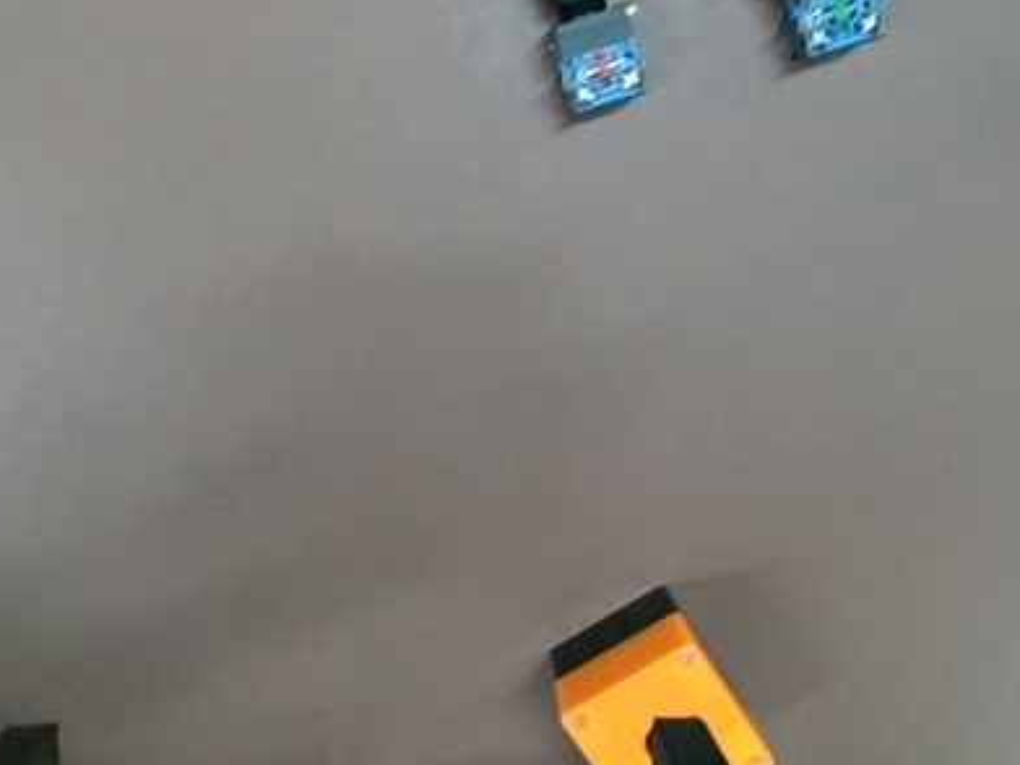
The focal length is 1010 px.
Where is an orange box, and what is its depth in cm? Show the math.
Location: (638, 667)
Opposite edges: (586, 758), (719, 671)
Span in the image = √((719 - 586)² + (758 - 671)²) = 159 px
True span ≈ 7.4 cm
Depth = focal length · true span / span in the image = 1010 · 7.4 / 159 = 47.0 cm
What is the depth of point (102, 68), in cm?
46.4
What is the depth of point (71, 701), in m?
0.54
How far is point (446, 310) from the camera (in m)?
0.48
